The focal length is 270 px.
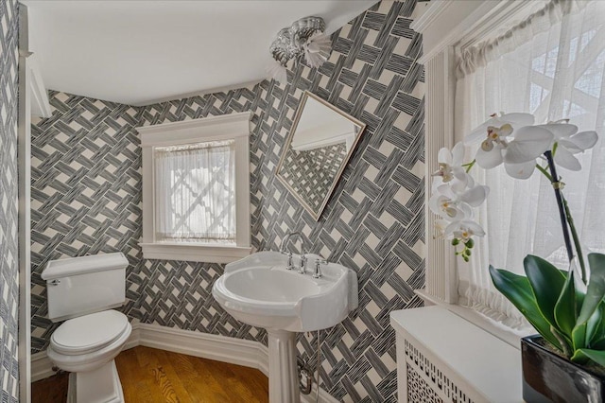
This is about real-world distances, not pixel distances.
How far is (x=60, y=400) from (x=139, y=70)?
2412mm

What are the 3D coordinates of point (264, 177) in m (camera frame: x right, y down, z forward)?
(-0.31, -0.19, 2.16)

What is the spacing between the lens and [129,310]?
256 cm

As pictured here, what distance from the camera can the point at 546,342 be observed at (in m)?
0.58

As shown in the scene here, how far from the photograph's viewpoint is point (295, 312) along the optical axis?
1.15 m

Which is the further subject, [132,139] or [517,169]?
[132,139]

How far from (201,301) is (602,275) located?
99.6 inches

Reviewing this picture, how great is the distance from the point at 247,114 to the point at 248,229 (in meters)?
0.94

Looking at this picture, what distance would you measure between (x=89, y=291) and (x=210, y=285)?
0.89m

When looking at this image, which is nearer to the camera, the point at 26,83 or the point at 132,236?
the point at 26,83

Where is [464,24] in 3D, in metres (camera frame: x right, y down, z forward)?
(0.54, -0.59, 0.90)

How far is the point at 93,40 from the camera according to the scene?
1.59 m

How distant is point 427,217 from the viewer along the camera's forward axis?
42.9 inches

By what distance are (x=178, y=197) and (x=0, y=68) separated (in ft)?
4.96

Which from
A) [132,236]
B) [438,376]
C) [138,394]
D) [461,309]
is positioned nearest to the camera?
[438,376]

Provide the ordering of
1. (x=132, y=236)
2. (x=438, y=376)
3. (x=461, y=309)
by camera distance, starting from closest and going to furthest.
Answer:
1. (x=438, y=376)
2. (x=461, y=309)
3. (x=132, y=236)

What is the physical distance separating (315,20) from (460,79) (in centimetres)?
84

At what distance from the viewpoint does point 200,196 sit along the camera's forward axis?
2416mm

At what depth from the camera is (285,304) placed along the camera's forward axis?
1.16 metres

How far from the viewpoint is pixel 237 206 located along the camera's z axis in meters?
2.25

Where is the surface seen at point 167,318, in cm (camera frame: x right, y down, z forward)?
(-127, 110, 253)

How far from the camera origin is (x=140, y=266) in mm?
2631

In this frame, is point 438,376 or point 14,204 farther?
point 14,204
